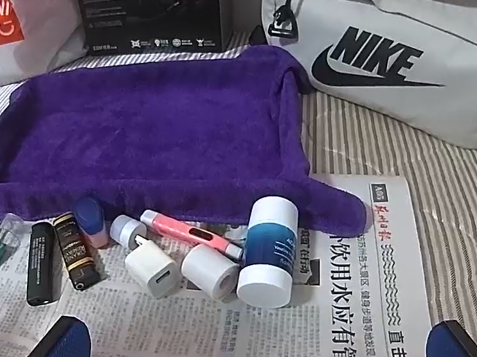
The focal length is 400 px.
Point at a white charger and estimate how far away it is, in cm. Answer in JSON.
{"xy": [153, 268], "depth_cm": 26.1}
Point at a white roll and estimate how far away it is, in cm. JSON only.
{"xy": [209, 272], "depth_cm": 25.7}
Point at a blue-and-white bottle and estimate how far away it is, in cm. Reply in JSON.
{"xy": [270, 253], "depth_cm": 25.8}
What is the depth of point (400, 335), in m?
0.245
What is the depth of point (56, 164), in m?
0.366
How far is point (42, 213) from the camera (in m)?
0.316
